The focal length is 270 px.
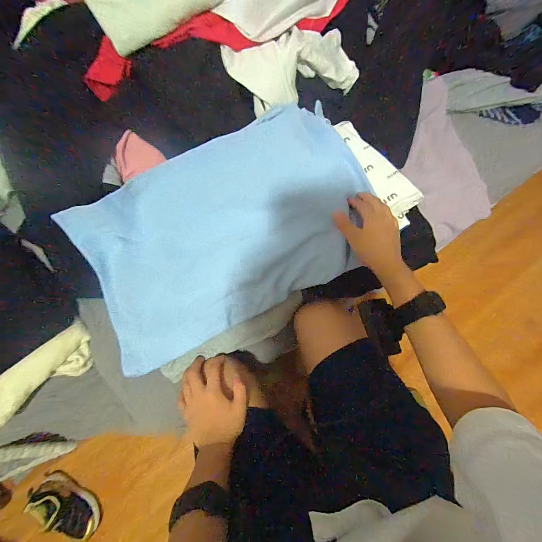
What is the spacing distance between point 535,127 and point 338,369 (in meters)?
0.62

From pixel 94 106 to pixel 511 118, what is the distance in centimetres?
76.1

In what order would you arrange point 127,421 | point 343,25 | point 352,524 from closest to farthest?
point 352,524
point 343,25
point 127,421

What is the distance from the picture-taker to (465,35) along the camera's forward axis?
0.46m

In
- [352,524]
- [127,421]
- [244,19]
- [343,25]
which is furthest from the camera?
[127,421]

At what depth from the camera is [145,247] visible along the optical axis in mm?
423

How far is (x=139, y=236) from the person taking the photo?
0.42 meters

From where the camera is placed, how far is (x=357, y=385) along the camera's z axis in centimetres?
35.0

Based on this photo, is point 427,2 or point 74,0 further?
point 427,2

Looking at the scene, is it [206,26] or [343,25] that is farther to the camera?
[343,25]

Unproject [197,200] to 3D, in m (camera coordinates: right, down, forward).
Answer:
(-0.113, -0.109, 0.412)

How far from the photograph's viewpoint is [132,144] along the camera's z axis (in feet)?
1.29

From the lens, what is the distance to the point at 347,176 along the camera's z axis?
1.262 feet

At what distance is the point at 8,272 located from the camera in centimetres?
50.1

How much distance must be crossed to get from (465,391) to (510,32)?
61.9 cm

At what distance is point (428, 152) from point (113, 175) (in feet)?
1.71

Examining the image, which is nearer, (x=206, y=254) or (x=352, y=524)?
(x=352, y=524)

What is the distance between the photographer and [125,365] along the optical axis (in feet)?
1.32

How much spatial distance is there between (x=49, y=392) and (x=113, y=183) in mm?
420

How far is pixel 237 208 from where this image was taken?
404 mm

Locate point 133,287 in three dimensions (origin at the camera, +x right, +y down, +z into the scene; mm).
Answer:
(-218, 25, 423)

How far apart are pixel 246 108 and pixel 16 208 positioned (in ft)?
1.34

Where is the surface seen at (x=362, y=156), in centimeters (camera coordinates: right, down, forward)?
(13.8, -17.3, 40.2)
